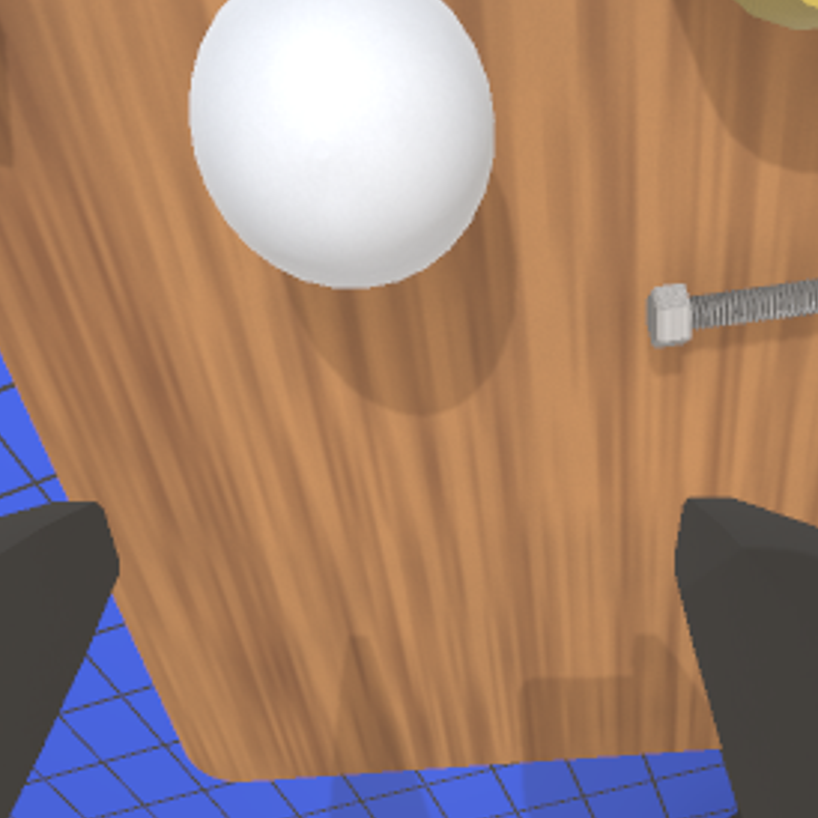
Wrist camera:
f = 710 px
[INFO] delta to the point at column 562, row 709 (gripper frame) (centimetres; count right and down and forward as positive): [4.3, 13.0, 8.9]
[INFO] TCP correction for the bolt (centimetres; positive means right and down): [7.5, -0.8]
[INFO] end effector tip to the ball distance (centimetres): 6.0
[INFO] lateral correction for the point at column 661, row 374: right
